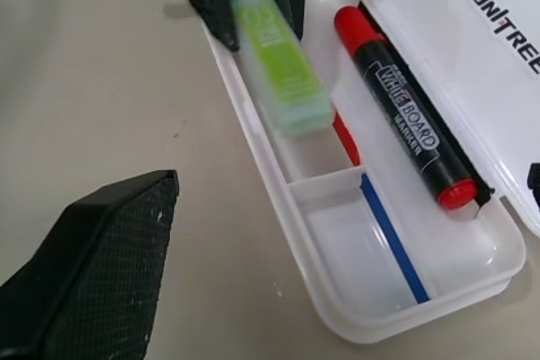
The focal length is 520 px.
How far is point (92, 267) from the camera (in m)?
0.07
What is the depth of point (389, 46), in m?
0.26
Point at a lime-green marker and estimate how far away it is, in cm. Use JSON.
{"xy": [282, 78], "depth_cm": 22.8}
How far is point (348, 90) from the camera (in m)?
0.26
